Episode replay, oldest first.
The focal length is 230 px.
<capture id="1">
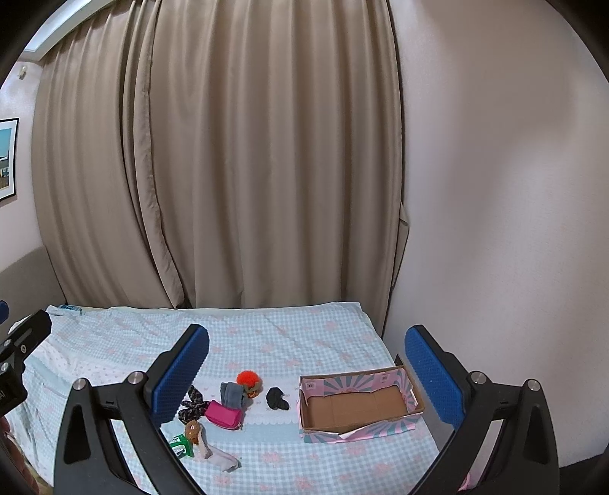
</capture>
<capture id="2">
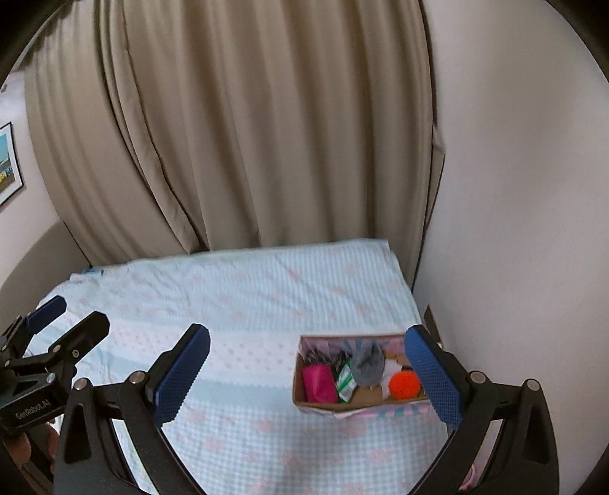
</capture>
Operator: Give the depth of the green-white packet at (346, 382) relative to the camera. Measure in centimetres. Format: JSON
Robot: {"value_cm": 48.7}
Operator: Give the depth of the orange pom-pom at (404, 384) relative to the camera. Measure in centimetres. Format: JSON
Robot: {"value_cm": 43.4}
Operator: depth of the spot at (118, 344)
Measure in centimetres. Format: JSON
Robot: {"value_cm": 67.9}
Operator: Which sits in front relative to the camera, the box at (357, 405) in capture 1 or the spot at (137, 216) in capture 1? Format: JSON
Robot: {"value": "box at (357, 405) in capture 1"}
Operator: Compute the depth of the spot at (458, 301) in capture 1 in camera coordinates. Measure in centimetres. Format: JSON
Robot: {"value_cm": 62.7}
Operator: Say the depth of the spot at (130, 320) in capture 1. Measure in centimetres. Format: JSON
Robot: {"value_cm": 91.8}
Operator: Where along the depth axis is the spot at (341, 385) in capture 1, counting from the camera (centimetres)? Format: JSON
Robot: {"value_cm": 60.1}
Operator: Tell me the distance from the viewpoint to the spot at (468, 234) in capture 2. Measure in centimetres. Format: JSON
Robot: {"value_cm": 58.1}
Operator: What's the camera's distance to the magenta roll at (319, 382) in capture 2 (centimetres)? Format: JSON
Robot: {"value_cm": 45.5}
